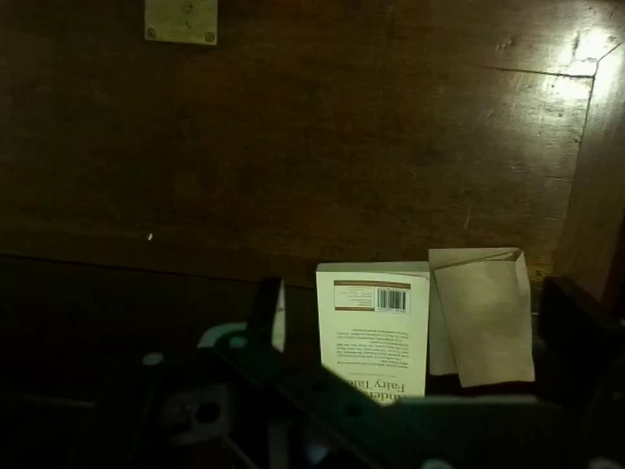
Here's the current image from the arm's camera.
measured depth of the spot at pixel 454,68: 46.8 cm
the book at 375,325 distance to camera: 54.4 cm
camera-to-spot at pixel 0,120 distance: 55.7 cm
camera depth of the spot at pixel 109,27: 50.1 cm
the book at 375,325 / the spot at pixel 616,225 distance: 28.1 cm
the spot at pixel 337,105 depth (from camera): 49.5 cm
